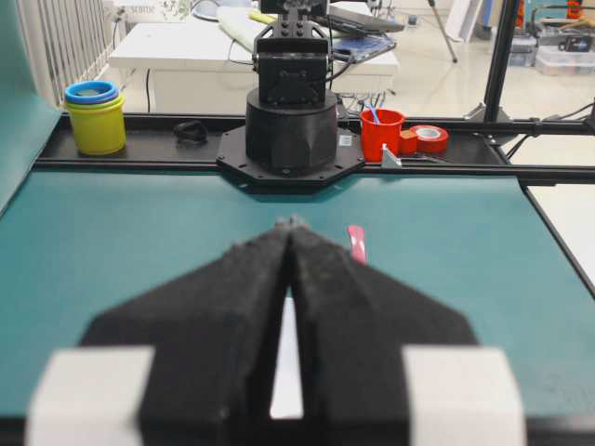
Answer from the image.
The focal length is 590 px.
Of the spot at 27,212 and the spot at 181,401, the camera is closer to the spot at 181,401.
The depth of the red cup at 381,131 is 838 millimeters.
The yellow cup at 94,122 lies at a distance from the red cup at 381,131 of about 403 millimeters.
